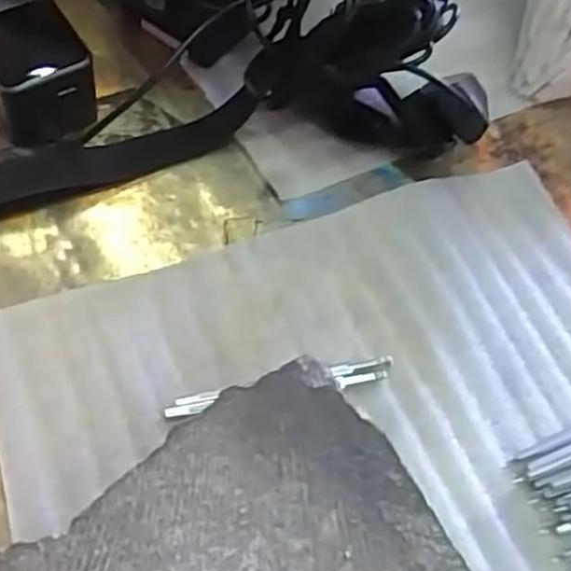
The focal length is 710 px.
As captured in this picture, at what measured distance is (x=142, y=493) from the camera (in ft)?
0.834

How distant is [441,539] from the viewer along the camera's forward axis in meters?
0.264

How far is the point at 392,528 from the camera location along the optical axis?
0.861 ft

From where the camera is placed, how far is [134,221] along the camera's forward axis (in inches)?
14.65

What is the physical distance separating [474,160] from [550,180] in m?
0.044

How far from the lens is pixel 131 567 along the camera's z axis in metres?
0.243

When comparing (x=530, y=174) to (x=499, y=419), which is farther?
(x=530, y=174)

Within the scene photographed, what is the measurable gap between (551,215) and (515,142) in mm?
56

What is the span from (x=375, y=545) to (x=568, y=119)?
12.23 inches

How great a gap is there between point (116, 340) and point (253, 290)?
7.3 cm

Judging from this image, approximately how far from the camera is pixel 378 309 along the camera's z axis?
14.40 inches

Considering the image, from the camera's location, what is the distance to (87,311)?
0.342 m

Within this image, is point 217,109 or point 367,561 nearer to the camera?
point 367,561

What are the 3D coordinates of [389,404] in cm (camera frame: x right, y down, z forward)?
(4.7, 5.4, 34.3)

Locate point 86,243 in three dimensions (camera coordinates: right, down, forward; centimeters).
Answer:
(-10.4, -2.2, 36.2)

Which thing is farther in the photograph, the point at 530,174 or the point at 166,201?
the point at 530,174

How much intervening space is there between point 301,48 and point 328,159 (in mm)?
64

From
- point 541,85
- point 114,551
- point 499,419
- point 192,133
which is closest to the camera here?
point 114,551

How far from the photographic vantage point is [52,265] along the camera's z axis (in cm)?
35.4

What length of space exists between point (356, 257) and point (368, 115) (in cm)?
9.8

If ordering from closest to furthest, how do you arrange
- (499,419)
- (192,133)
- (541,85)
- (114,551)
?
(114,551) < (499,419) < (192,133) < (541,85)

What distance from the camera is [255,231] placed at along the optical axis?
0.380m

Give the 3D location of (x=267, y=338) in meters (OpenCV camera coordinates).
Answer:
(-0.010, 0.025, 0.354)
